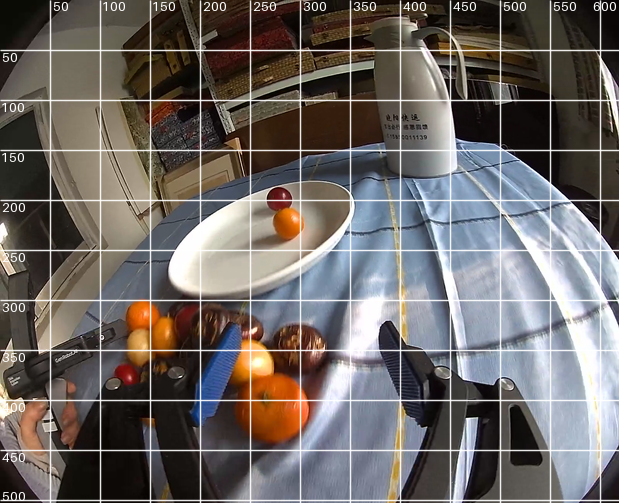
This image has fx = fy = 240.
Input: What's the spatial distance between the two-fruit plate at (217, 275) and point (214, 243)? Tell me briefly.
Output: Approximately 8.7 cm.
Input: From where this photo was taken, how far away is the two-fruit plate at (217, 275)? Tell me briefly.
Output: Approximately 28.4 cm.
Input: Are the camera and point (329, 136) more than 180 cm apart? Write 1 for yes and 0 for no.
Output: 0
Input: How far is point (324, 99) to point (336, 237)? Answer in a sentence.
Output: I'd say 112.8 cm.
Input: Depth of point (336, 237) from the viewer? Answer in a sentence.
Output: The camera is 22.2 cm from point (336, 237).
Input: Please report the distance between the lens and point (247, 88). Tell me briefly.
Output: Roughly 94.9 cm.
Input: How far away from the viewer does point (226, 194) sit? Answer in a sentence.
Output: It's roughly 58.2 cm from the lens.
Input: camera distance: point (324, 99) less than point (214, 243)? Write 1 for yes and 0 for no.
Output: 0
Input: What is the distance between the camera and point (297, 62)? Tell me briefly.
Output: Depth: 84.4 cm.
